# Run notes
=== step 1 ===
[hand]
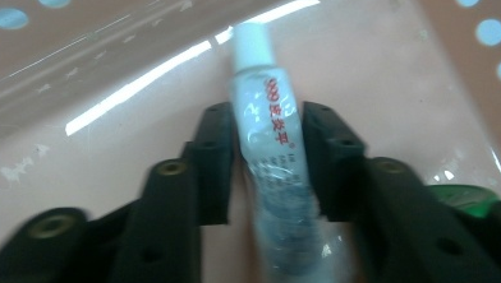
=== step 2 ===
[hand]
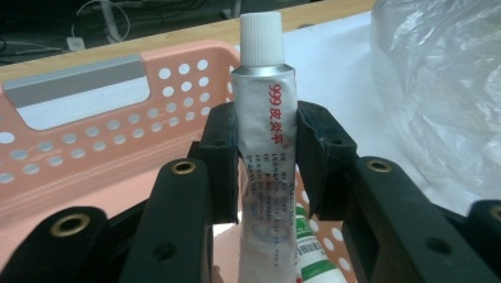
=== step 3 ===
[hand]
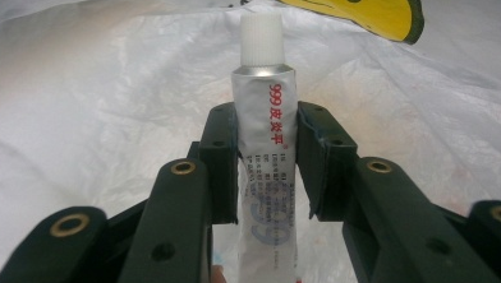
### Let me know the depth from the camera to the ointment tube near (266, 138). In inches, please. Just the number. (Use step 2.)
3.9

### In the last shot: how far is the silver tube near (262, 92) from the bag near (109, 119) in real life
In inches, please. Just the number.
5.9

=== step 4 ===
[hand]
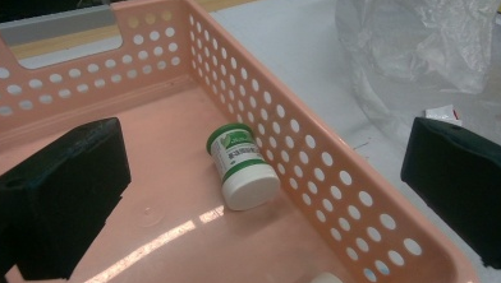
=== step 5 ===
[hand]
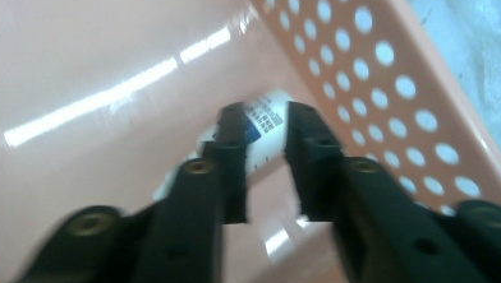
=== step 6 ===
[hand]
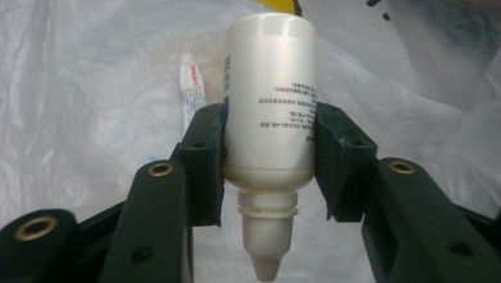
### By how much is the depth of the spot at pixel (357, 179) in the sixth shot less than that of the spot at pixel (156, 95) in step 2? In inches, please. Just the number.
5.5

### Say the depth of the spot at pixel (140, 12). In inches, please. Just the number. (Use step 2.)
69.3

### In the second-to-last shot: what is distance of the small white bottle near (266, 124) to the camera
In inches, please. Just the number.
5.6

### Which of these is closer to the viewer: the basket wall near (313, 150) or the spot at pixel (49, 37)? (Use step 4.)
basket wall near (313, 150)

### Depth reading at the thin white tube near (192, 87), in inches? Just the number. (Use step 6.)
9.8

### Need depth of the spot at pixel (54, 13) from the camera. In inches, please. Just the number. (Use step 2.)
55.4

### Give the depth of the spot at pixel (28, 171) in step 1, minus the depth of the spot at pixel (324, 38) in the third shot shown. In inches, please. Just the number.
-6.0

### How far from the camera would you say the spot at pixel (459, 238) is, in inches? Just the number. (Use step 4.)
8.1

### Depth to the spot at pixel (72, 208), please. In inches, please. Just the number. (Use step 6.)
7.4

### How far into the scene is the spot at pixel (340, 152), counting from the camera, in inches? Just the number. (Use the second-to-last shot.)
3.3

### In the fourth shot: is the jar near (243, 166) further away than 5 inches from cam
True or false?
true

